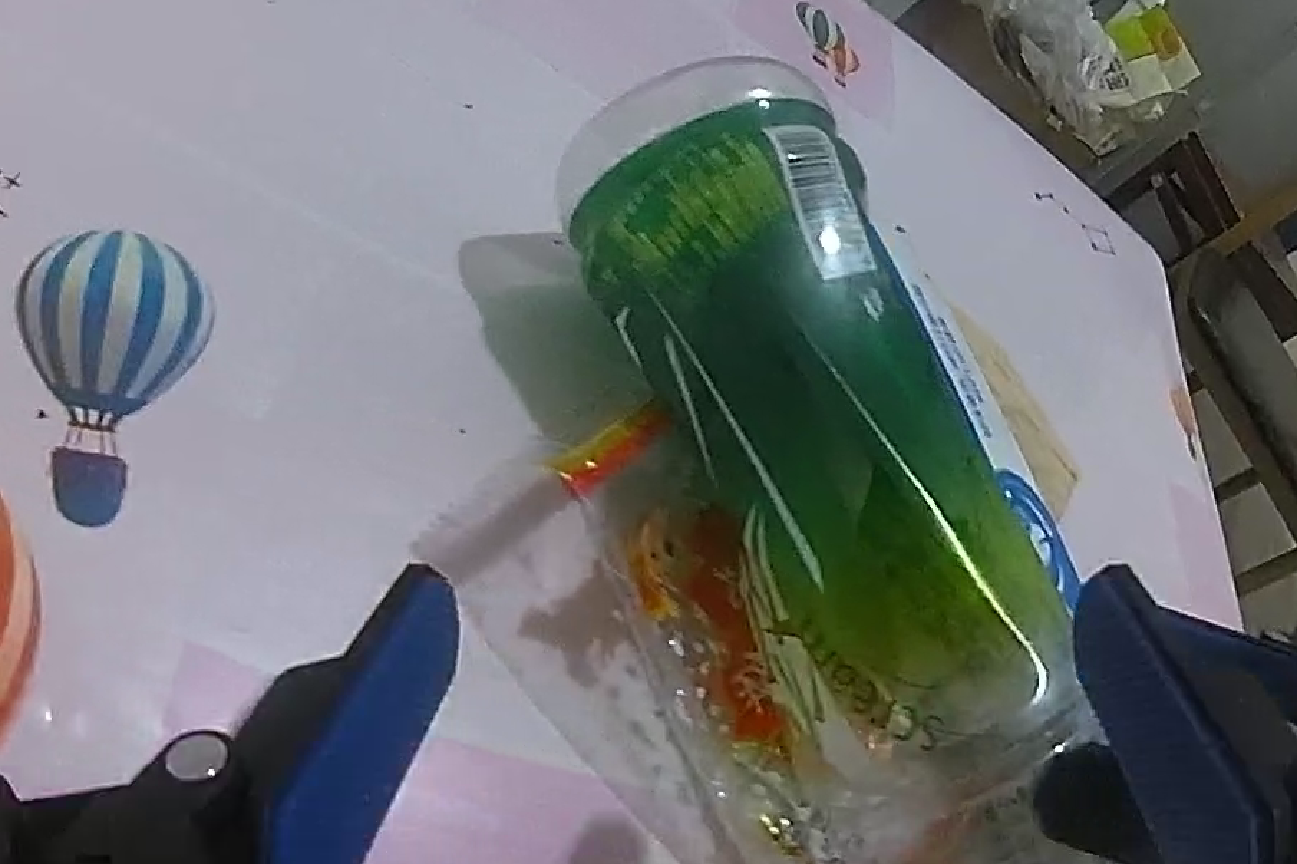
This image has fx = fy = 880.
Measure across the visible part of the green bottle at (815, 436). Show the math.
True size ≈ 5.3 cm
Edges: (713, 484), (946, 375)
Size in pixels = √((946 − 713)² + (484 − 375)²) = 257 px
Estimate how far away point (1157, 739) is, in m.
0.09
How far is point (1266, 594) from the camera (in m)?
1.45
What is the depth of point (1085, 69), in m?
1.43
